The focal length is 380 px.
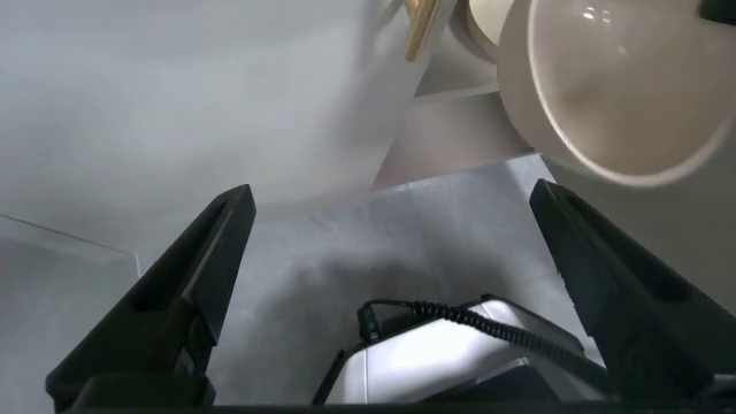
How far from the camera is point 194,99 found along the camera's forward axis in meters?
0.253

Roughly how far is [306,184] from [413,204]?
0.340 metres

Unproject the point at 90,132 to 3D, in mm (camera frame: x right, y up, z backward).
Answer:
(-193, 55, -257)

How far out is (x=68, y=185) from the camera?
323 mm

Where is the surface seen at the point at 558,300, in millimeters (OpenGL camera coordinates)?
(420, -196, -813)

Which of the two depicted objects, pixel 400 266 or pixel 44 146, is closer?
pixel 44 146

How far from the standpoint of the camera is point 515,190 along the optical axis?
0.827m

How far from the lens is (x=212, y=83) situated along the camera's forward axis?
242mm

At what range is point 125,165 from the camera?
315mm

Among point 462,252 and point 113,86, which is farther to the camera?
point 462,252

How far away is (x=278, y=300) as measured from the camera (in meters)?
0.714

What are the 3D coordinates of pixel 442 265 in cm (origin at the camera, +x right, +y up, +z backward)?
(15.7, -11.2, -77.9)

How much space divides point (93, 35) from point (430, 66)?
318mm

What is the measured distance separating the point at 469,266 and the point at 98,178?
66.5 cm

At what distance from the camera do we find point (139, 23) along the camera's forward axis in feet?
0.592

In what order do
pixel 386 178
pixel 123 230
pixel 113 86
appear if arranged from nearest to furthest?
pixel 113 86 → pixel 123 230 → pixel 386 178

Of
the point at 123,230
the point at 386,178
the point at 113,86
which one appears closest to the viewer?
the point at 113,86

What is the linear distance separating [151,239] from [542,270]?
2.484 feet

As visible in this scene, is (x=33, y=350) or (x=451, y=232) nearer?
(x=33, y=350)

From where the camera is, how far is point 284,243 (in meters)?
0.729

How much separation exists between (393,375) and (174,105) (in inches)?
16.10

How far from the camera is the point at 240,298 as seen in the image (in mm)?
705

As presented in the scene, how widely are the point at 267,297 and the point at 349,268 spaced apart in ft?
0.544
